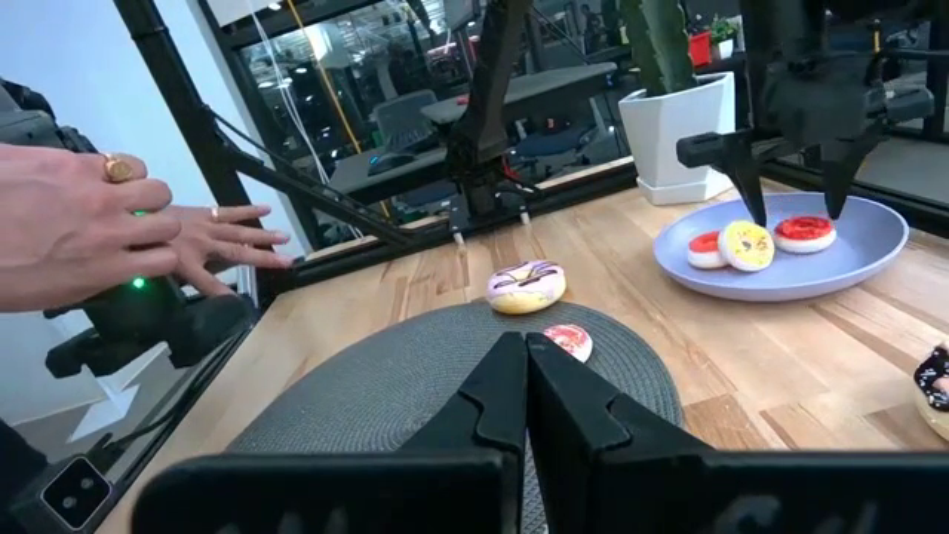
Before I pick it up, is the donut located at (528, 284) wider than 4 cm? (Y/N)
Y

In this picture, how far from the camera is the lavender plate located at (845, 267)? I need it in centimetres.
39 cm

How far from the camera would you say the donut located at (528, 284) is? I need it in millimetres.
474 mm

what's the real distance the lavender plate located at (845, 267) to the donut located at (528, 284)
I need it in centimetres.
26 cm

